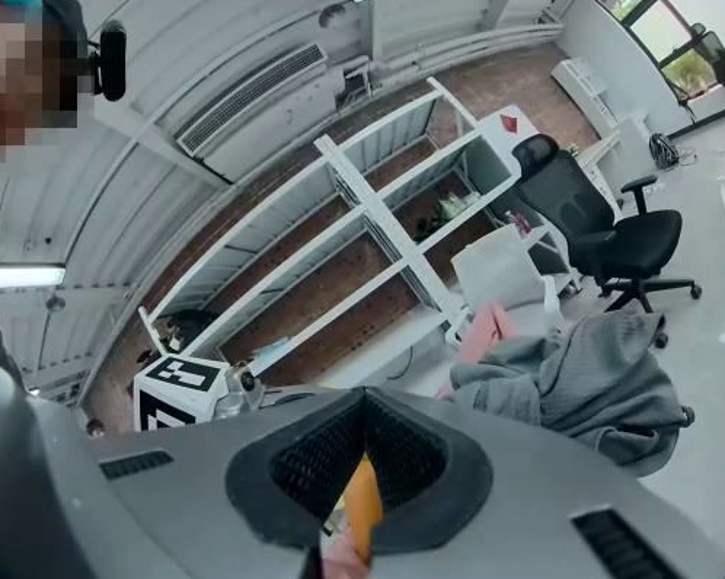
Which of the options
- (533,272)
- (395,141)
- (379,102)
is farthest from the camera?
(379,102)

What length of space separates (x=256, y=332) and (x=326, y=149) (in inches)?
69.27

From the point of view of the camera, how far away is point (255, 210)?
1.334 meters

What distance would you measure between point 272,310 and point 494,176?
2294 mm

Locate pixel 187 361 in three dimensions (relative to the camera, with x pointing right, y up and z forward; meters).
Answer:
(-0.157, -0.065, 0.163)

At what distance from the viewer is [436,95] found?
4.110 ft

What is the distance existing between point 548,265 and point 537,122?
6.493 ft

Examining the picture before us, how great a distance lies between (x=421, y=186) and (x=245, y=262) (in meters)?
1.798

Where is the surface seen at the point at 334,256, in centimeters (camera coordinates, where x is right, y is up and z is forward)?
(-26.5, 30.4, 201.6)

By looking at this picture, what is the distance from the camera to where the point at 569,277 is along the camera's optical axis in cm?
130.3

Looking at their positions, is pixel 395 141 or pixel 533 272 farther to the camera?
pixel 395 141

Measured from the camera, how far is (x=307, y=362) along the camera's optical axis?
6.823ft

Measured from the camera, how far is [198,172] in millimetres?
1552

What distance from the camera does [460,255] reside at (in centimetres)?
131.2

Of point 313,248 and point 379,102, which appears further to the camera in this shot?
point 379,102

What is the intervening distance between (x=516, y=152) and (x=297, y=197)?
1502 millimetres

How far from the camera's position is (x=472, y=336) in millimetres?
423

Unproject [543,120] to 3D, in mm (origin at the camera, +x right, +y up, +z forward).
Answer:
(2293, 2150, 1846)

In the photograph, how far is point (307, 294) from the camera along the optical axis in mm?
2040

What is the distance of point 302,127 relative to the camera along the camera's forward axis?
1.749 metres

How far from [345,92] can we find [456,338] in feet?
7.707

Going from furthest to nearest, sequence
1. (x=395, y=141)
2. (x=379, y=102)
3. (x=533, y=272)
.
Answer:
(x=379, y=102) → (x=395, y=141) → (x=533, y=272)

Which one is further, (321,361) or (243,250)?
(321,361)
